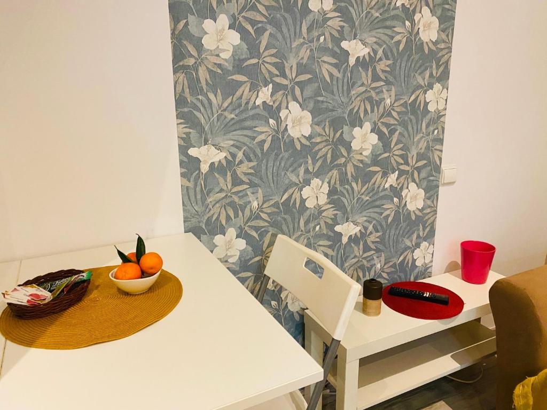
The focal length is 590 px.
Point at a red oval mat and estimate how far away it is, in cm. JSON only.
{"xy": [423, 305], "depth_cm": 223.4}
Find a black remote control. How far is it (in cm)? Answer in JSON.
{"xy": [419, 295], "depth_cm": 226.6}
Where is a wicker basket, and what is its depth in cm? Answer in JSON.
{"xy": [55, 301], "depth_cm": 148.6}
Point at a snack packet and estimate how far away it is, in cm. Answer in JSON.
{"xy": [64, 283], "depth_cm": 153.9}
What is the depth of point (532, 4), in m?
2.526
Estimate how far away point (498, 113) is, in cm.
257.8
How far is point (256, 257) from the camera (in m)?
2.155
